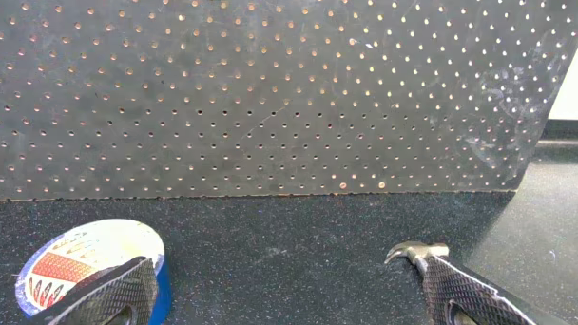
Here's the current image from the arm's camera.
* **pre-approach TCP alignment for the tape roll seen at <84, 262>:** Left by 6.8 inches, then down by 4.6 inches
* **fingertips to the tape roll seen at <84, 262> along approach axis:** 4.3 inches
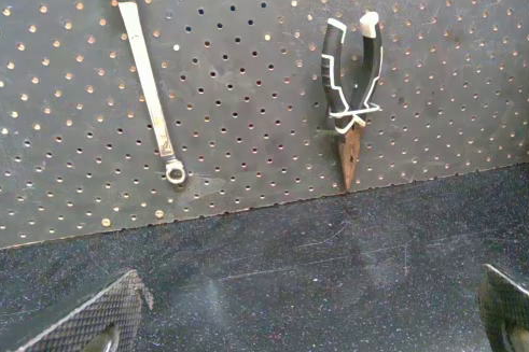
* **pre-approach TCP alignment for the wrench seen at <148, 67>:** Left by 5.5 inches, then up by 0.5 inches
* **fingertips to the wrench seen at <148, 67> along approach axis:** 8.4 inches
